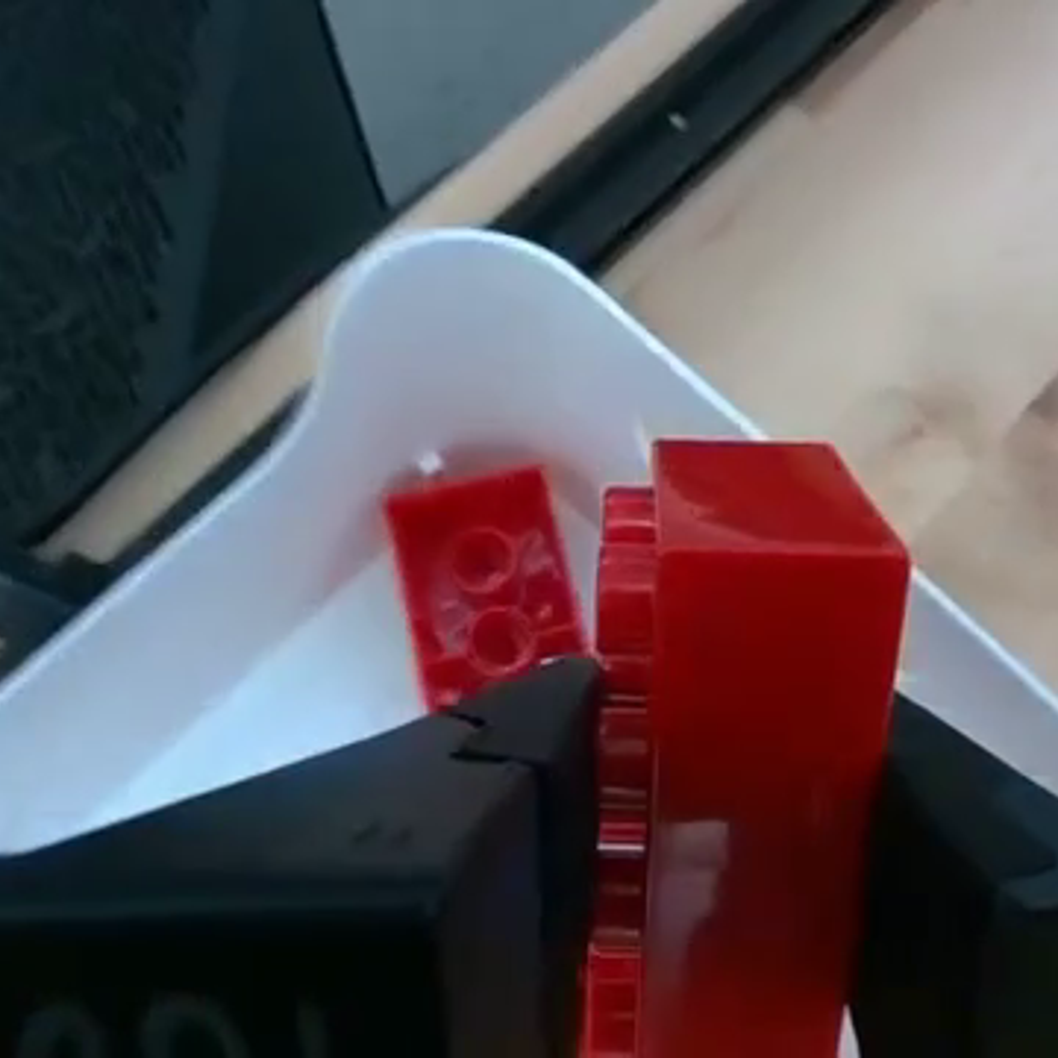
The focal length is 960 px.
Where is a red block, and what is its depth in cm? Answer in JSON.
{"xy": [492, 606], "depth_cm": 18.0}
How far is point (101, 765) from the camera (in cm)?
17.7
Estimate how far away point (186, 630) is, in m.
0.169
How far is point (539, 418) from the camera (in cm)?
18.1
